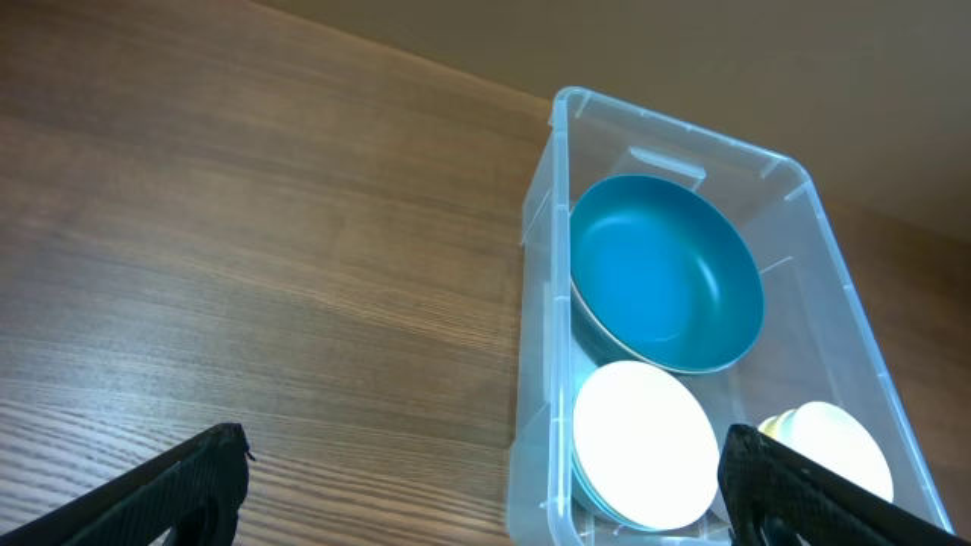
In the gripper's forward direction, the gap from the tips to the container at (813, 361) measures 11.0 inches.
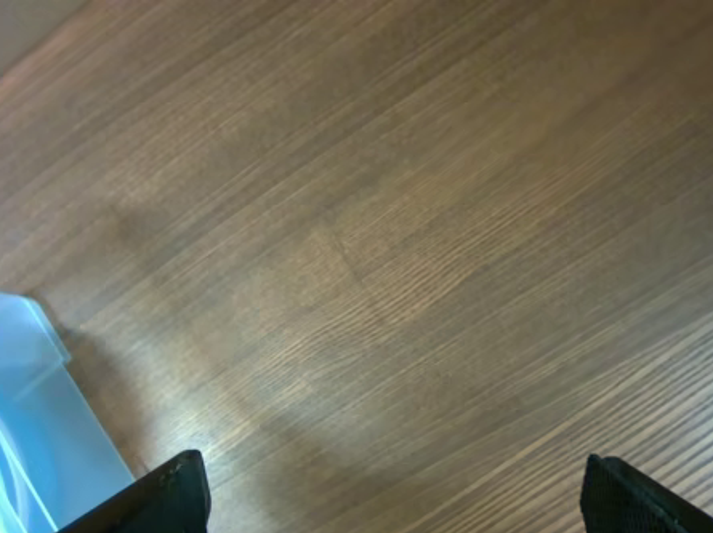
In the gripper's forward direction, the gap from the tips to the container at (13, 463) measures 6.2 inches.
